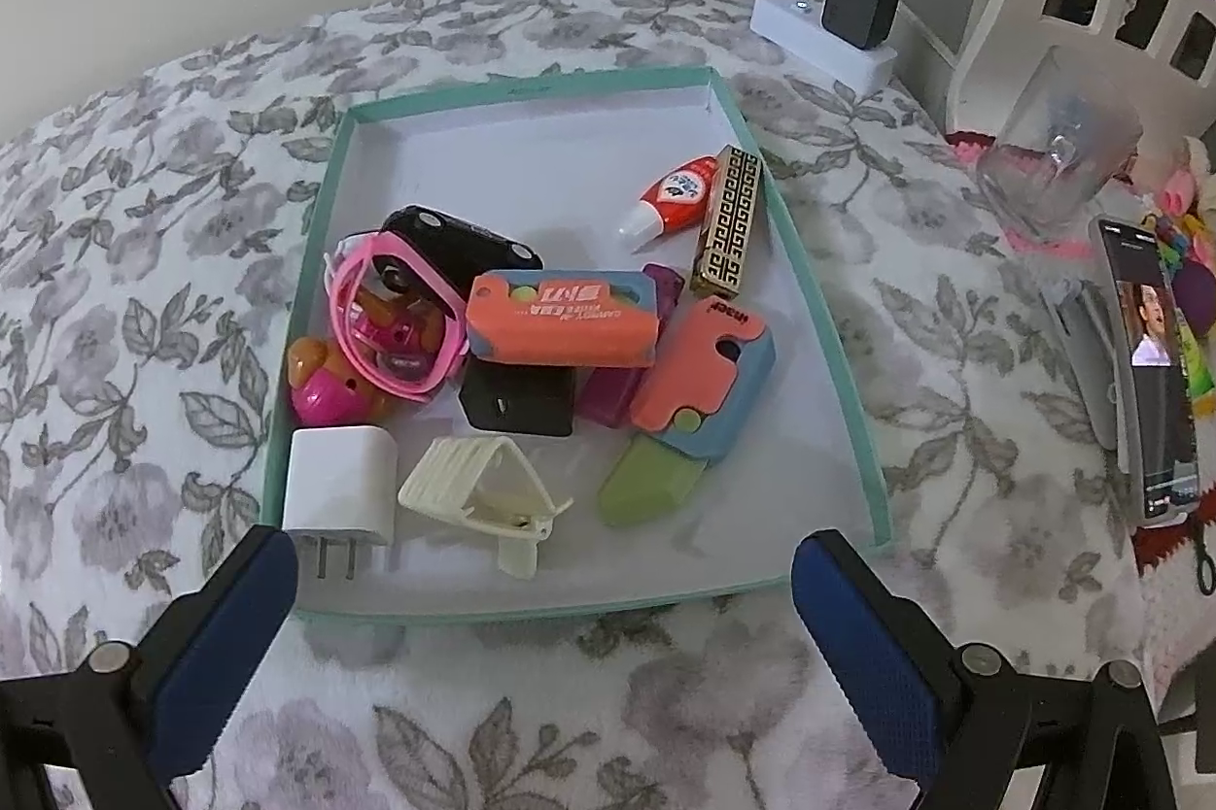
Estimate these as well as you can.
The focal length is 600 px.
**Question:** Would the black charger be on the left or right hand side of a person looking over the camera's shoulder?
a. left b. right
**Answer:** b

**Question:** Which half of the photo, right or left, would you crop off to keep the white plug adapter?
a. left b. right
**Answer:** b

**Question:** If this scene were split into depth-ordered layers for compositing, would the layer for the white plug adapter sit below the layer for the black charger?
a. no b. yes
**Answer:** a

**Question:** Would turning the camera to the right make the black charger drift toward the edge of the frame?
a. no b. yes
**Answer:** a

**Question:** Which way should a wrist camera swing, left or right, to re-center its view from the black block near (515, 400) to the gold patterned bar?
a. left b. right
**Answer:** b

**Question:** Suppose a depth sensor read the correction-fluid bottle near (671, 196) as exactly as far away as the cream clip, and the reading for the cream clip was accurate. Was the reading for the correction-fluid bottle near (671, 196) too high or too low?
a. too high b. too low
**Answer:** b

